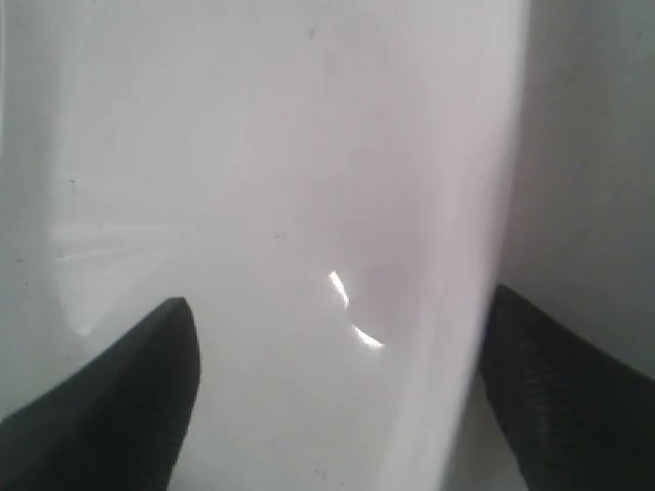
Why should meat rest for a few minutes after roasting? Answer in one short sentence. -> Resting helps the meat keep its juices when it is cut.
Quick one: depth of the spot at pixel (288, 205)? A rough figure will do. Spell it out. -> one hundred fifty-seven millimetres
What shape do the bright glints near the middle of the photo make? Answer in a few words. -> Two short, thin streaks
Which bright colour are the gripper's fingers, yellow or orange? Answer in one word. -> Black
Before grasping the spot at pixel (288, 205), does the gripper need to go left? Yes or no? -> yes
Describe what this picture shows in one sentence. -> A close-up of a glossy, pale grey-white surface with small specks and reflections on it, with two dark gripper fingers at the lower corners.
